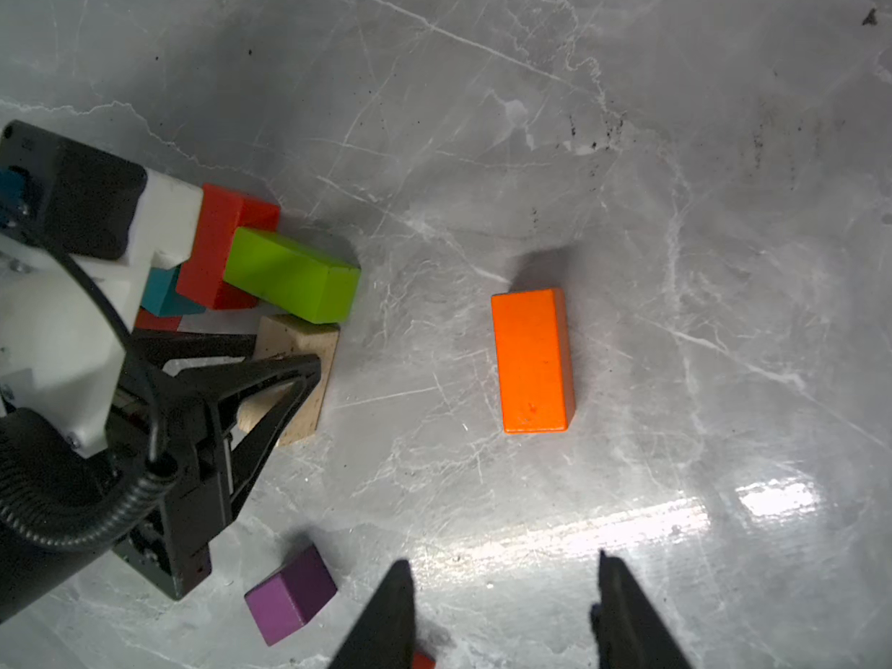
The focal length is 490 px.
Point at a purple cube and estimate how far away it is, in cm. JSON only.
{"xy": [295, 592], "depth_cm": 26.1}
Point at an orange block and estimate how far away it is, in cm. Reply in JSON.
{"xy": [536, 397], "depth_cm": 21.8}
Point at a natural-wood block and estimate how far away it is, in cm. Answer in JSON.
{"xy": [286, 333], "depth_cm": 25.9}
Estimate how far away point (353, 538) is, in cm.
28.1
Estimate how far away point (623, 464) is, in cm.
23.7
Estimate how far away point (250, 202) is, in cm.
26.5
